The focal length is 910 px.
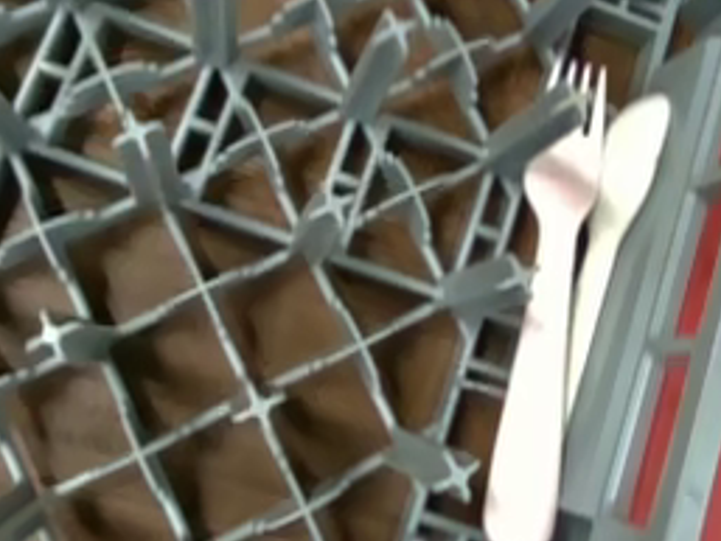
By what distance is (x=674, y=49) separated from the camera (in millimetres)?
338

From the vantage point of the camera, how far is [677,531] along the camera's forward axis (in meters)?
0.228

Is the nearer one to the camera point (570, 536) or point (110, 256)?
point (570, 536)

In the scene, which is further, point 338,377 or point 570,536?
point 338,377

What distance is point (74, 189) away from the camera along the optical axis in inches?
12.16

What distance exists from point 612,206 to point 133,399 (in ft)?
0.561

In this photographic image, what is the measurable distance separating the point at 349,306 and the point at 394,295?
0.016 m

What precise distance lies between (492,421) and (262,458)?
0.079 meters

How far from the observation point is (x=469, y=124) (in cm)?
32.4

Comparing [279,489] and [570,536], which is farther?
[279,489]

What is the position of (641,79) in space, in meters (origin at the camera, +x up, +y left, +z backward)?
(0.072, -0.106, -0.335)

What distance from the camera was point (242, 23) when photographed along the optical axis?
32.3cm

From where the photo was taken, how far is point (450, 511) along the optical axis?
310 mm

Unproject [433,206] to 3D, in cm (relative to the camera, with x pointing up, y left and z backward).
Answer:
(2.3, -2.6, -32.2)

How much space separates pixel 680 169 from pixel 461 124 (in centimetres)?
8.0

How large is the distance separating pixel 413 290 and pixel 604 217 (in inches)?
2.70

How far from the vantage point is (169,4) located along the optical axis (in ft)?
1.044

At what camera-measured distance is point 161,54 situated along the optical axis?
0.317 metres

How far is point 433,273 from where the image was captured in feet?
1.030

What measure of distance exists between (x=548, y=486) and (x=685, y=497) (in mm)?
58

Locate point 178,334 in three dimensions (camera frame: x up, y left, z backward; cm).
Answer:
(-2.1, 6.1, -31.2)
